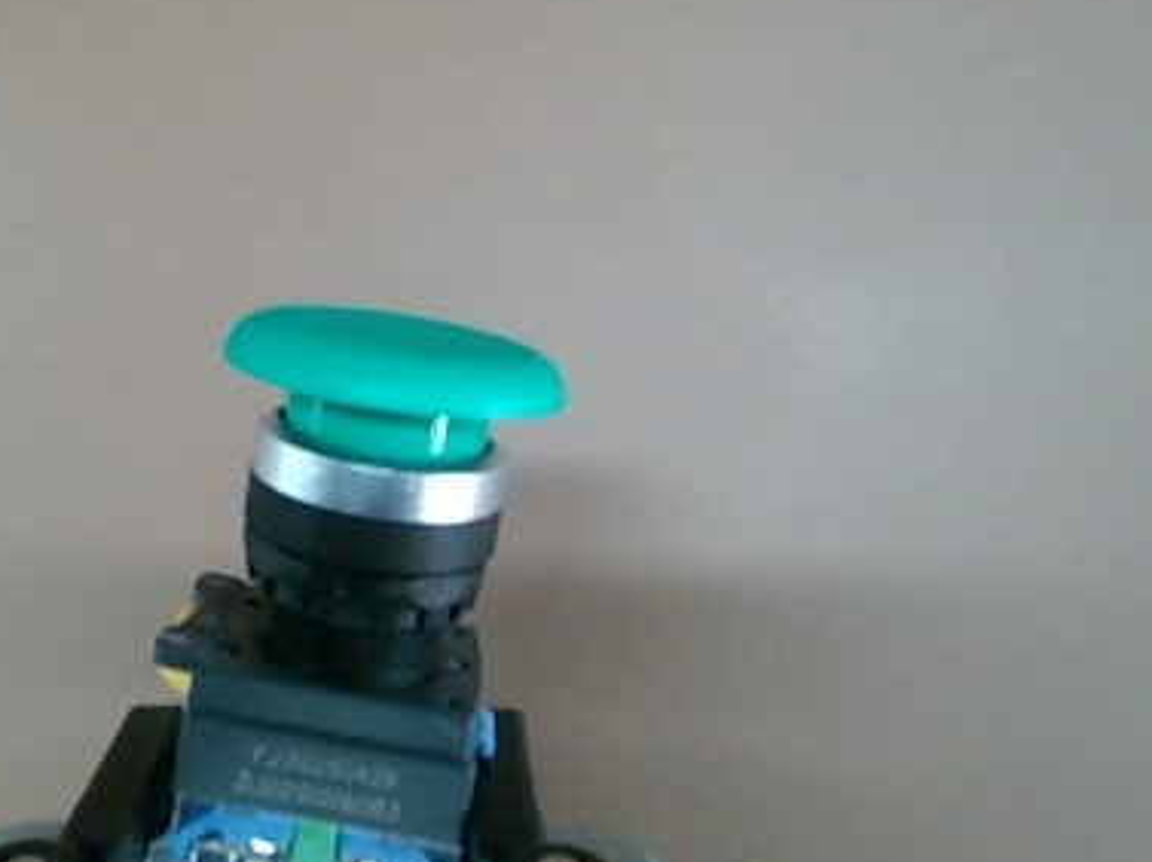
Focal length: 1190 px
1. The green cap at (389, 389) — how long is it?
1.4 in
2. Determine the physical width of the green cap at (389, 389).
0.7 in
